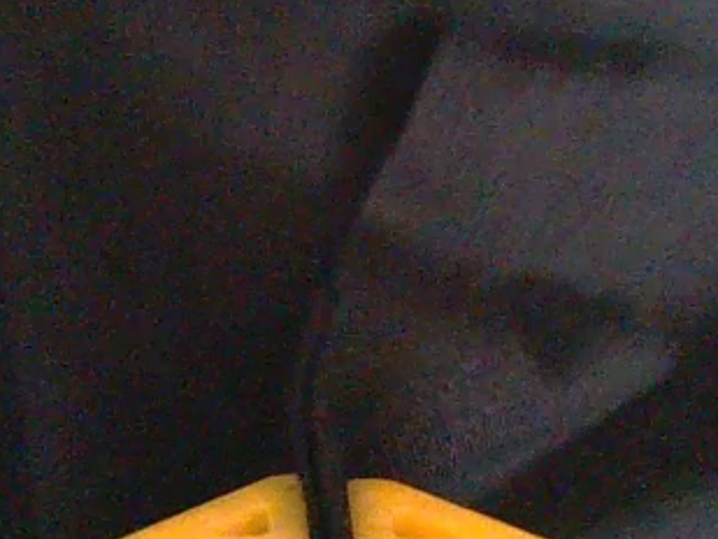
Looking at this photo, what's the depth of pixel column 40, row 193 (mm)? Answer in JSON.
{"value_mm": 119}
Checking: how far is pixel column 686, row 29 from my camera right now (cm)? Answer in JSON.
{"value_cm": 13.4}
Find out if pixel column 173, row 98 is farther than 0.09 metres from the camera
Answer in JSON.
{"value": true}
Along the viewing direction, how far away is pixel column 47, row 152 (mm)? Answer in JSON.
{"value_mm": 119}
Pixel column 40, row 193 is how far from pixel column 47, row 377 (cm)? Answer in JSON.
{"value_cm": 2.5}
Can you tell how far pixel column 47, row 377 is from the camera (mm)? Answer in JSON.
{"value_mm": 122}
